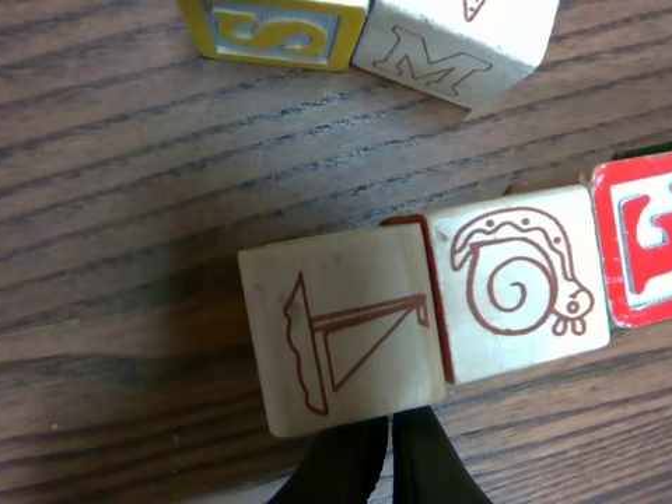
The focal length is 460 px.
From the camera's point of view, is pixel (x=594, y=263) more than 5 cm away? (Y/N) Y.
